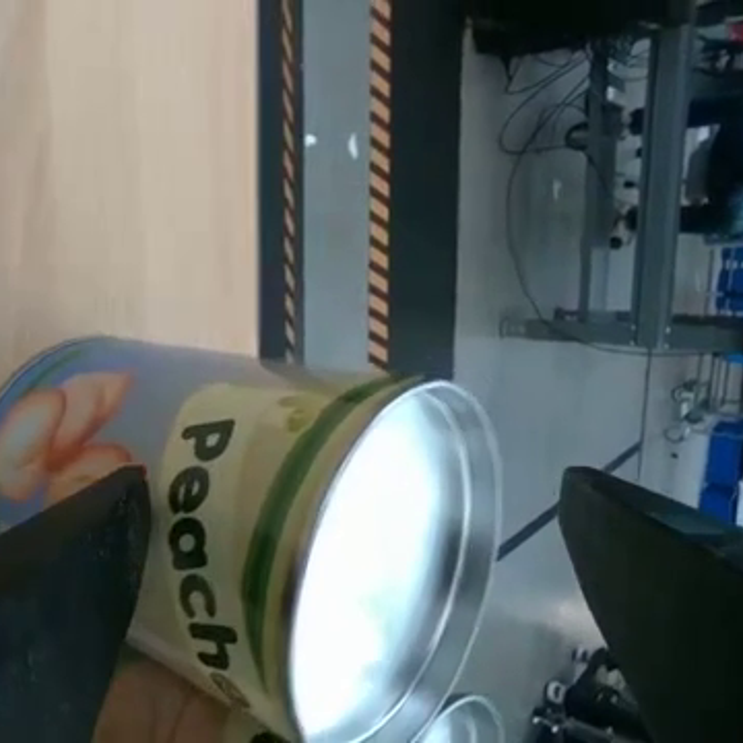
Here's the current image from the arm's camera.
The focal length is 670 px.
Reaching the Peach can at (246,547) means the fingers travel 19 mm to the left, 3 mm down and 12 mm back.
